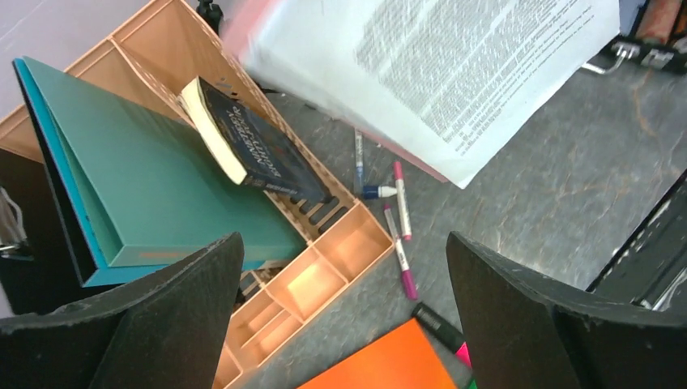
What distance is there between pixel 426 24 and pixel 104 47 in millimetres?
341

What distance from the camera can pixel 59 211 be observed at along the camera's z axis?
0.865ft

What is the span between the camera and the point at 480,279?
0.360 feet

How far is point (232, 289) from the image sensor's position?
0.14 m

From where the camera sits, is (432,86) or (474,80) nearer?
(432,86)

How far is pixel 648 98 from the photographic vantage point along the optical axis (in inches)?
20.16

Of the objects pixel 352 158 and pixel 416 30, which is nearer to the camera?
pixel 416 30

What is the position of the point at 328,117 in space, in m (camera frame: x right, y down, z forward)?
(-0.035, -0.135, 0.600)

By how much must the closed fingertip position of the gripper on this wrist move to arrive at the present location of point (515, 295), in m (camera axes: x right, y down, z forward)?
(0.044, 0.006, -0.062)

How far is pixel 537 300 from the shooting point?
0.08 m

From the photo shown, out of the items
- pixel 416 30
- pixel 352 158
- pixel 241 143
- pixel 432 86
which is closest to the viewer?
pixel 416 30

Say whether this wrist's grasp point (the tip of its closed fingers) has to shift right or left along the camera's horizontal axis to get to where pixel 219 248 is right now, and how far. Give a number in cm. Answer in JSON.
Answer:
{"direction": "left", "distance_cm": 4.3}

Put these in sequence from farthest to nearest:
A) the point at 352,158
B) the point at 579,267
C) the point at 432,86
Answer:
the point at 352,158 → the point at 579,267 → the point at 432,86

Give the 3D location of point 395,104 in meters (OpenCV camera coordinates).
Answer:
(0.033, -0.064, 0.245)

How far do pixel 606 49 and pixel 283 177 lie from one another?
527mm

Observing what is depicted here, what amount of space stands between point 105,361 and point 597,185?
0.58 meters

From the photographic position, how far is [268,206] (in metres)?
0.49

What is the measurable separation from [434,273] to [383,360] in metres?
0.14

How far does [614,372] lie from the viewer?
58 millimetres

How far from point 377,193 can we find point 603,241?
31.3 cm

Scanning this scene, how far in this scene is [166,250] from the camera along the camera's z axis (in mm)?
278

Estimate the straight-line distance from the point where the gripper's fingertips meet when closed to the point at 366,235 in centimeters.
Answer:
37.8

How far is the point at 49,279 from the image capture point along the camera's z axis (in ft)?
0.87

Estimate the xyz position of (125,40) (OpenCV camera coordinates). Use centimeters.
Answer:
(-23.8, -16.5, 36.9)

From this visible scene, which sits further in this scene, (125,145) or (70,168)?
(125,145)

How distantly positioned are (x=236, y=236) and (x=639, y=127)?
60.1 centimetres

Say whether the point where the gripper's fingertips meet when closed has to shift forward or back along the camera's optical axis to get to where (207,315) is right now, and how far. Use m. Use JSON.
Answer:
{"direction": "back", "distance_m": 0.038}
